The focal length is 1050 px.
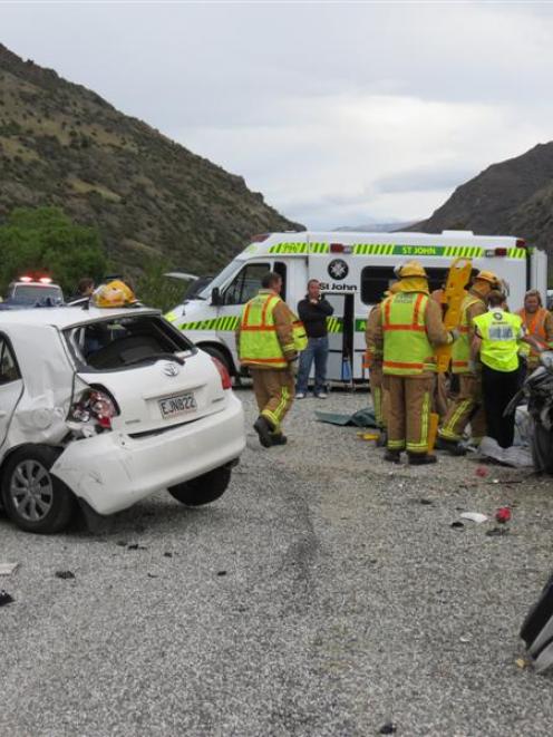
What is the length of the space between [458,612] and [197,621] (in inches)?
50.8

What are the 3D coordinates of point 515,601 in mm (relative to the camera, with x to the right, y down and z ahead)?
(1230, 1199, 5398)

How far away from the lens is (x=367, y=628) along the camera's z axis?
16.3 ft

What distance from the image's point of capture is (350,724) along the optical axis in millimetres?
3920

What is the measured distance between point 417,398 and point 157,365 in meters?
3.30

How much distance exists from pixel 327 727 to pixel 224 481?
3.88m

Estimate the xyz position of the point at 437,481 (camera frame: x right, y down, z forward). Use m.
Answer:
(1.37, 0.96, 8.92)

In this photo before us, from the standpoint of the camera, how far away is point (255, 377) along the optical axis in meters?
11.0

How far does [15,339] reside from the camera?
6.90m

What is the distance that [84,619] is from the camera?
16.8ft

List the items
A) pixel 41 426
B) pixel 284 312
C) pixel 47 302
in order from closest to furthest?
pixel 41 426
pixel 47 302
pixel 284 312

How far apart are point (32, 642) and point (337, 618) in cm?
145

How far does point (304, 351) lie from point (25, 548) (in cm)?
966

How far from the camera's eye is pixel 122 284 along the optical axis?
885 centimetres

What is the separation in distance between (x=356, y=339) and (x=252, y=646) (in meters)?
12.3

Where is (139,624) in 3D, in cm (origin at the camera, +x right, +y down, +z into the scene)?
(-65, 123, 502)

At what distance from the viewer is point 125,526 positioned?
7.18 meters

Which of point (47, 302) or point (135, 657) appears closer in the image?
point (135, 657)

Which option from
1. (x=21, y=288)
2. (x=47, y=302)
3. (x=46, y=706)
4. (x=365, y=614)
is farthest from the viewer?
(x=21, y=288)

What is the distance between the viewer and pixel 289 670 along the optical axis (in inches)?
174

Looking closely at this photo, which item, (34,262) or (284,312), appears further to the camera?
(34,262)

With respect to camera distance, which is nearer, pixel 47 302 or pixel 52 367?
pixel 52 367

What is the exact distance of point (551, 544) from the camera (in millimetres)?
6734
